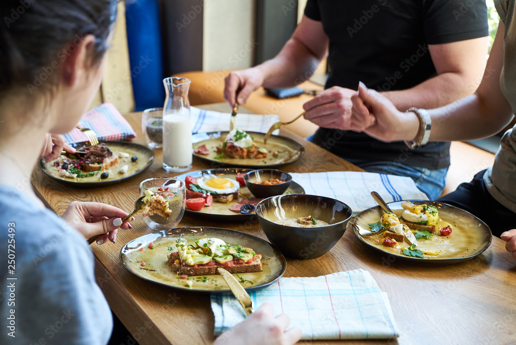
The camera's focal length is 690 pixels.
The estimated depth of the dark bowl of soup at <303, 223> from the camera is 120.2 cm.
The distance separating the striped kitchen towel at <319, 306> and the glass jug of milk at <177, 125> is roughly 61.8 cm.
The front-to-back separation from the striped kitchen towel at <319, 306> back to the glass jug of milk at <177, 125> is 46.7 cm.
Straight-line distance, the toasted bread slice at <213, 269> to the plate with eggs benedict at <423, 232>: 41.0 cm.
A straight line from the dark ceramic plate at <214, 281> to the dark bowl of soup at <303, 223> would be 21.0 cm long.
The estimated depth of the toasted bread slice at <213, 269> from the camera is 108.8 cm.
